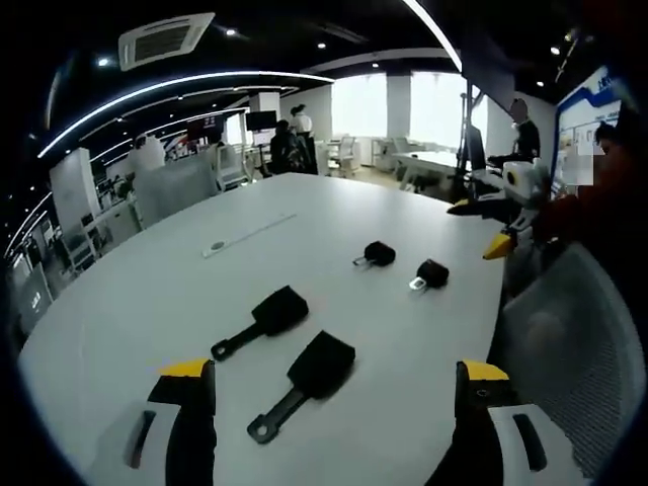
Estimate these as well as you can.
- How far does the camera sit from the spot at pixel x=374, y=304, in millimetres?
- ~320 millimetres.
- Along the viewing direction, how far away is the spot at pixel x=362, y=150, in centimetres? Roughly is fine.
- ~447 centimetres.
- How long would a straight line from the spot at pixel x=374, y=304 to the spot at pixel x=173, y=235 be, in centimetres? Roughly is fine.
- ~67 centimetres.
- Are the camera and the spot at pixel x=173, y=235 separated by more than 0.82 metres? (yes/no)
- No.
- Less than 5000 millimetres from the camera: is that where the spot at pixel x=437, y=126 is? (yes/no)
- Yes.
